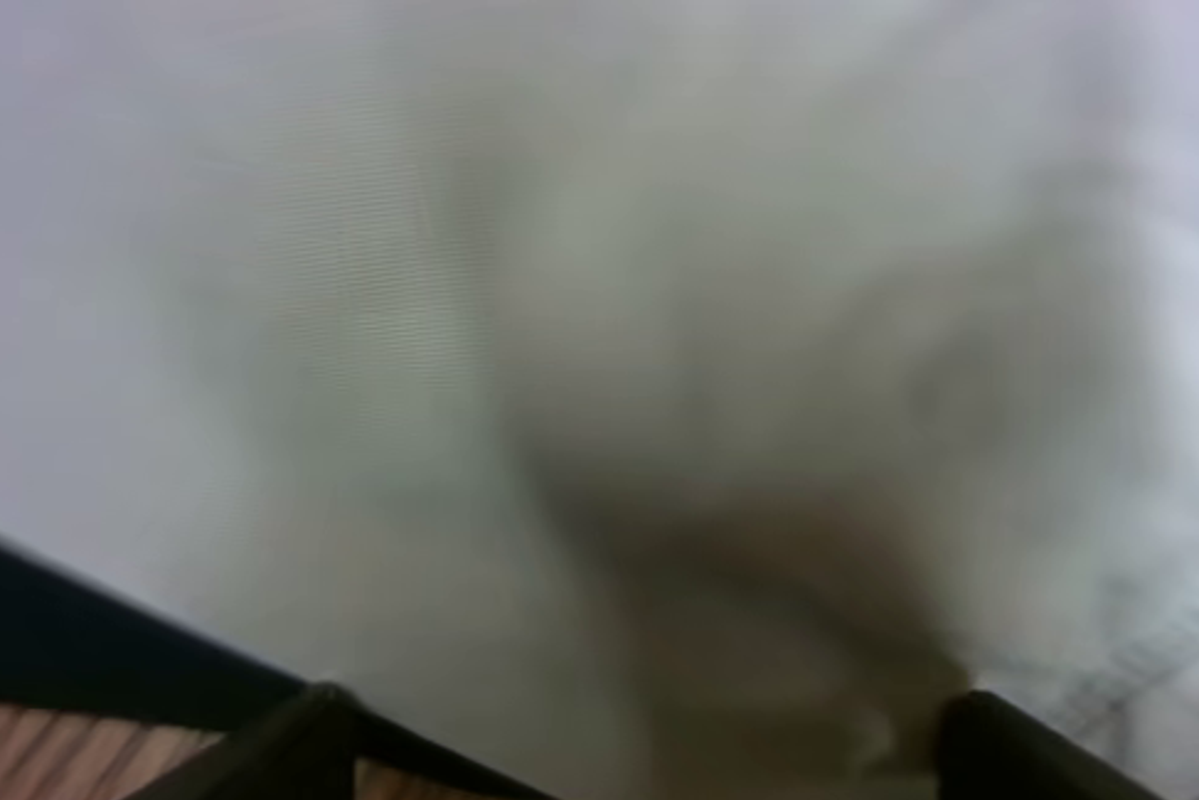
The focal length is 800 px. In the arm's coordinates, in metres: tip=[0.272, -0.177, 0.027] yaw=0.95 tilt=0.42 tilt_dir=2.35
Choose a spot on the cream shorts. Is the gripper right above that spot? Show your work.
Cream shorts: at (678, 370)
Where the gripper would land: (633, 676)
Error right in the image: about 0.004 m
Error up in the image: about 0.044 m
Image right, in the arm's axes = (cos(yaw), sin(yaw)) = (cos(0.95), sin(0.95)) = (0.582, 0.813)
Image up, in the arm's axes = (-sin(yaw), cos(yaw)) = (-0.813, 0.582)
Move = error right * image right + error up * image up = 0.004 * (0.582, 0.813) + 0.044 * (-0.813, 0.582) = (-0.033, 0.029) m
Goal = tip + move = (0.272, -0.177) + (-0.033, 0.029) = (0.239, -0.148) m
Length of the move = sqrt((-0.033)^2 + 0.029^2) = 0.044 m
Lined up (within 0.02 m)? 0.044 >= 0.02, so no
